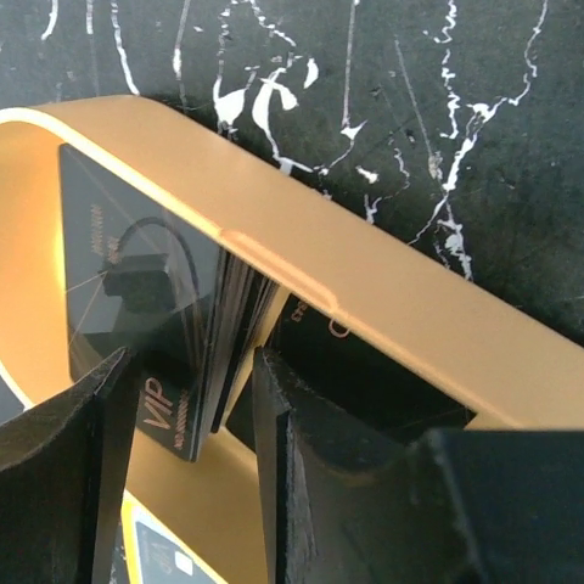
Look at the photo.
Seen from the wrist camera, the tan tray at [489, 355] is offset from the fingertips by 0.053 m to the right.
